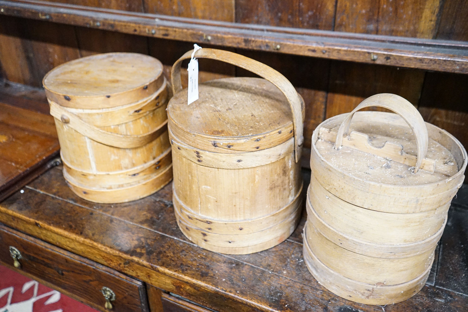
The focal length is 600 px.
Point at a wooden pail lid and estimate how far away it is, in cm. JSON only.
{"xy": [237, 109], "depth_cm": 110.9}
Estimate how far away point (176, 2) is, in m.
1.32
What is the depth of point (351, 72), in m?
1.25
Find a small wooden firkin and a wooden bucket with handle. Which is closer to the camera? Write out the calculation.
Small wooden firkin: at (111, 126), depth ≈ 118.2 cm
Wooden bucket with handle: at (236, 157), depth ≈ 102.9 cm
Depths: 102.9 < 118.2
Answer: wooden bucket with handle
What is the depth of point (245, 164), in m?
1.04
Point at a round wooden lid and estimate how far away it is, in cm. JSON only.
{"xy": [391, 153], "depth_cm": 98.2}
